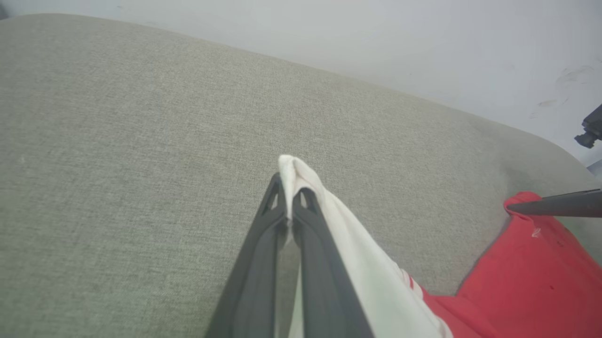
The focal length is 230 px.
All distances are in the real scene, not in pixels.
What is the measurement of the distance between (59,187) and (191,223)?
89 mm

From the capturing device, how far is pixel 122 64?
0.798ft

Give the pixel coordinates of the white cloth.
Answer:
(301, 179)

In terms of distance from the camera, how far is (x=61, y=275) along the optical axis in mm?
118

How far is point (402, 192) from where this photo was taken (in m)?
0.225

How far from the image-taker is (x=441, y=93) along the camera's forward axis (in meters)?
0.622

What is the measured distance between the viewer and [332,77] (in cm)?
35.3

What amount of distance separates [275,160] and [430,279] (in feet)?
0.519

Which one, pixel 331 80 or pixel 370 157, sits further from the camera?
pixel 331 80

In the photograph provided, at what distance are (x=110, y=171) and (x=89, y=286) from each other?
77mm

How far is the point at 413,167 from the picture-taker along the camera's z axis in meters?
0.254

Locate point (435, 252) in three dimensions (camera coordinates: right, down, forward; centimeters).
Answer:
(11.6, 7.8, 19.2)

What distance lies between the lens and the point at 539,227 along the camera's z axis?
25.1 cm

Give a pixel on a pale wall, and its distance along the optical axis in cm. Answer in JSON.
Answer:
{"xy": [376, 38], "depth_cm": 51.9}

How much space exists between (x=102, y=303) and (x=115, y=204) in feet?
0.194

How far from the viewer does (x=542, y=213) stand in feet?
0.794

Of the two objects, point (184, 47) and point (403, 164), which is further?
point (184, 47)

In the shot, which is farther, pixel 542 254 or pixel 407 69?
pixel 407 69

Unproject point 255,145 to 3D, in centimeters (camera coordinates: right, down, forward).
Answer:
(-4.1, -1.4, 21.4)
